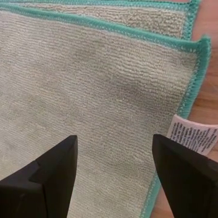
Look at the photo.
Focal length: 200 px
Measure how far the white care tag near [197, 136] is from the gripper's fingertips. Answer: 2.1 in
